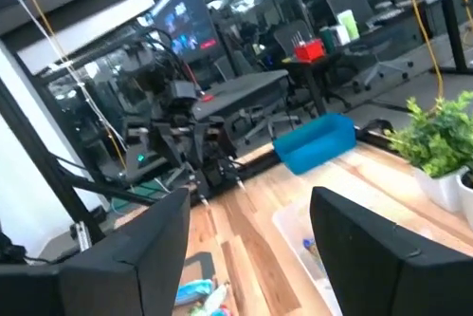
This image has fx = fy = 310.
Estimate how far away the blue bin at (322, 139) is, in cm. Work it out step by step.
Real span: about 19.2 cm
Opposite edges: (281, 161), (352, 123)
Apparent span = sqrt((352 - 281)^2 + (161 - 123)^2) = 81 px
Depth = focal length * real span / apparent span = 310 * 19.2 / 81 = 73.5 cm
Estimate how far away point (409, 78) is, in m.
3.430
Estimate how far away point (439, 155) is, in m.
0.397
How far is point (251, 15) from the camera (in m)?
3.676
